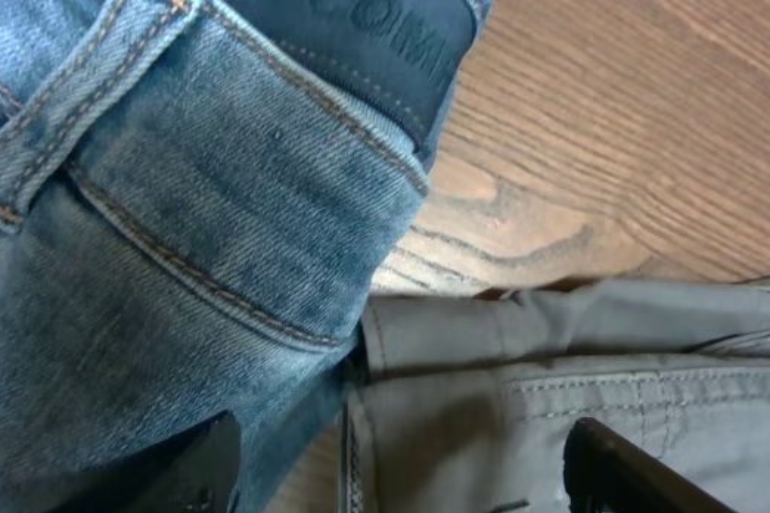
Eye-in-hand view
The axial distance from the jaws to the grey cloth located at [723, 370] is 7 cm.
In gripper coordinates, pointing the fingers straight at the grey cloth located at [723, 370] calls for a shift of 12 cm right and 4 cm down.
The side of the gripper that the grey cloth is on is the right.
